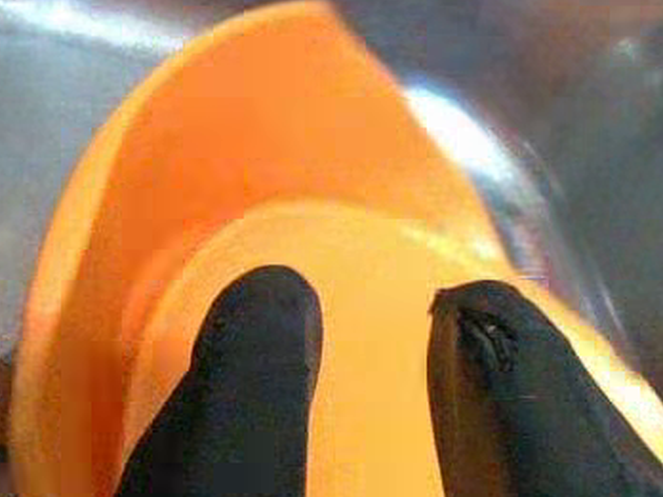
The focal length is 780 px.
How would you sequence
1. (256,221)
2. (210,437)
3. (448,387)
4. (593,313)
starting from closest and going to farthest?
(210,437)
(448,387)
(256,221)
(593,313)

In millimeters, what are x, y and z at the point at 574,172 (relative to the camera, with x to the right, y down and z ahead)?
(113, -35, 360)

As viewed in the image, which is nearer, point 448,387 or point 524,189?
point 448,387

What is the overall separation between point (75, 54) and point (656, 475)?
0.857ft

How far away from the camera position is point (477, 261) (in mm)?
251

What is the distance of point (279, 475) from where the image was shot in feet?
0.21

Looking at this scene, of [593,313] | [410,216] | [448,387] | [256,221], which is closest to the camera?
[448,387]

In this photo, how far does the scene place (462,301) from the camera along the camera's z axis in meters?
0.09

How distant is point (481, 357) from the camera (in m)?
0.08

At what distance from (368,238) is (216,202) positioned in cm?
5.3

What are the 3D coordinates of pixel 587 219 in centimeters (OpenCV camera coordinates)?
(11.8, -1.3, 35.6)

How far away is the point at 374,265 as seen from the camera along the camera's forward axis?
0.751 ft

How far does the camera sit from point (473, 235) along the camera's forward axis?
25.9 centimetres

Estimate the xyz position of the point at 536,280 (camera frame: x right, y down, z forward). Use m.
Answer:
(0.092, 0.015, 0.350)

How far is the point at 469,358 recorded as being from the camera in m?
0.08

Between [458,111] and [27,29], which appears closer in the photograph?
[27,29]

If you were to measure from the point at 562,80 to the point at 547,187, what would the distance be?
0.05m

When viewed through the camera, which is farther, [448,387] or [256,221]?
[256,221]

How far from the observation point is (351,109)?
23.8 cm

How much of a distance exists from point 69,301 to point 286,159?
0.336 ft

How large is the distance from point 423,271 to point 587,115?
0.16m

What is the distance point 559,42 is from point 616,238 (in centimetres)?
9.0

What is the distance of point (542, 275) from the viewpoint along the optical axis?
1.158 feet
